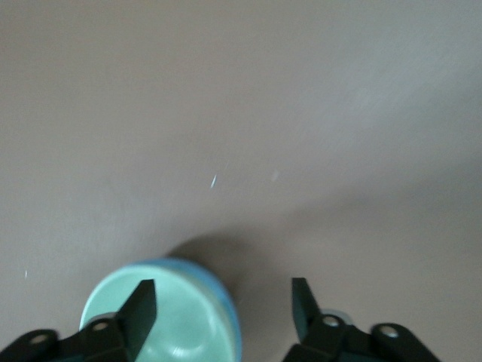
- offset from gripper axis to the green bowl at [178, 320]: Left by 4.3 centimetres, then down by 6.7 centimetres.
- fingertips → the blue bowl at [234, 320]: 9.0 centimetres.
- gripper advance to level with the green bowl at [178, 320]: 7.5 centimetres.
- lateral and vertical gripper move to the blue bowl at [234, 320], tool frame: Right by 0.5 centimetres, then down by 6.1 centimetres.
